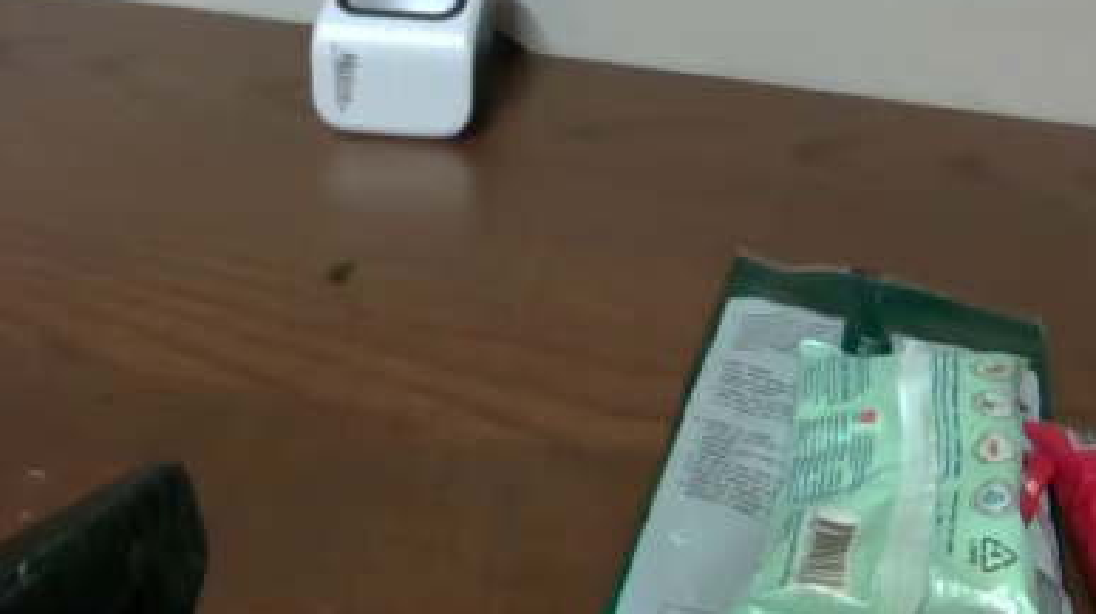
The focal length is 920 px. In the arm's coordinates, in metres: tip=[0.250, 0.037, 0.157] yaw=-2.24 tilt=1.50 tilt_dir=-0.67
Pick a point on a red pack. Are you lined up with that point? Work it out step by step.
Red pack: at (1094, 456)
Where the gripper would land, going straight down: below the image
Gap right in the image ≈ 0.155 m
Gap up in the image ≈ 0.161 m
Image right, in the arm's axes = (cos(yaw), sin(yaw)) = (cos(-2.24), sin(-2.24)) = (-0.620, -0.784)
Image up, in the arm's axes = (-sin(yaw), cos(yaw)) = (0.784, -0.620)
Move = gap right · image right + gap up · image up = 0.155 · (-0.620, -0.784) + 0.161 · (0.784, -0.620) = (0.030, -0.221) m
Goal = tip + move = (0.250, 0.037) + (0.030, -0.221) = (0.280, -0.184) m
Length of the move = √(0.030² + (-0.221)²) = 0.223 m
Lined up (within 0.02 m)? 0.223 ≥ 0.02, so no
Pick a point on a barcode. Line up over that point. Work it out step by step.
Barcode: at (831, 530)
Where the gripper would land, going straight down: below the image
Gap right in the image ≈ 0.059 m
Gap up in the image ≈ 0.121 m
Image right, in the arm's axes = (cos(yaw), sin(yaw)) = (cos(-2.24), sin(-2.24)) = (-0.620, -0.784)
Image up, in the arm's axes = (-sin(yaw), cos(yaw)) = (0.784, -0.620)
Move = gap right · image right + gap up · image up = 0.059 · (-0.620, -0.784) + 0.121 · (0.784, -0.620) = (0.058, -0.121) m
Goal = tip + move = (0.250, 0.037) + (0.058, -0.121) = (0.308, -0.084) m
Length of the move = √(0.058² + (-0.121)²) = 0.134 m
Lined up before moving (within 0.02 m)? 0.134 ≥ 0.02, so no
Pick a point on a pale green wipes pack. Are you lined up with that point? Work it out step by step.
Pale green wipes pack: at (893, 584)
Where the gripper would land, going straight down: below the image
Gap right in the image ≈ 0.071 m
Gap up in the image ≈ 0.100 m
Image right, in the arm's axes = (cos(yaw), sin(yaw)) = (cos(-2.24), sin(-2.24)) = (-0.620, -0.784)
Image up, in the arm's axes = (-sin(yaw), cos(yaw)) = (0.784, -0.620)
Move = gap right · image right + gap up · image up = 0.071 · (-0.620, -0.784) + 0.100 · (0.784, -0.620) = (0.034, -0.118) m
Goal = tip + move = (0.250, 0.037) + (0.034, -0.118) = (0.284, -0.081) m
Length of the move = √(0.034² + (-0.118)²) = 0.123 m
Lined up (within 0.02 m)? 0.123 ≥ 0.02, so no
